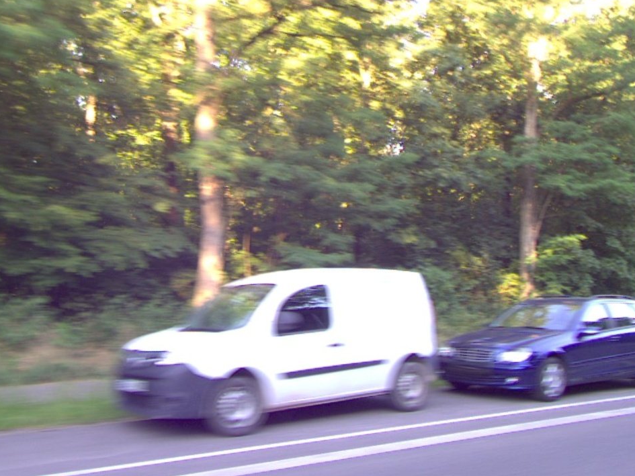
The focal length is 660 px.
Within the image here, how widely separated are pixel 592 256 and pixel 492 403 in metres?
17.0

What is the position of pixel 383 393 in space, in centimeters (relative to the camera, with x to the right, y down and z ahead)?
(82, 191, 856)

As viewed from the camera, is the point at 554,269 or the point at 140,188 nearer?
the point at 140,188

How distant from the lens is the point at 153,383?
6855 mm

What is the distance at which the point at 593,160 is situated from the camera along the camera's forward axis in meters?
21.8

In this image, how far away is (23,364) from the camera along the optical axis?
10577mm

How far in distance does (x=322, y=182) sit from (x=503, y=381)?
7.51 meters

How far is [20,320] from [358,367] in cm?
727

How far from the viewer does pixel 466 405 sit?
8.91 metres

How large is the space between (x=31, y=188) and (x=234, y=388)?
10072mm

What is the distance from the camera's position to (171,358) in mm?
6831

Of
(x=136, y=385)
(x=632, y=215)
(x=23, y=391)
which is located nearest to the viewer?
(x=136, y=385)

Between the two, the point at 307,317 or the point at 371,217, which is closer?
the point at 307,317

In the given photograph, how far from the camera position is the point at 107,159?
14750mm

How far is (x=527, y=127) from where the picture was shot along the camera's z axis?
2332 cm

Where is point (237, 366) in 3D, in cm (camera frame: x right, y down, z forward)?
(-90, 137, 724)

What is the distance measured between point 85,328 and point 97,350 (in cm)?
77

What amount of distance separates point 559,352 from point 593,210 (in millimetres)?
17237

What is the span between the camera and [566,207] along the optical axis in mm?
23538

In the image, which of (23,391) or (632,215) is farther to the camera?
(632,215)

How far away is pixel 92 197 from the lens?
14316mm

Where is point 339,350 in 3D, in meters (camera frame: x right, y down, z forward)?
(0.25, 1.29, 7.93)

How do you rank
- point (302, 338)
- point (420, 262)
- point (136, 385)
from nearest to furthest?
point (136, 385), point (302, 338), point (420, 262)
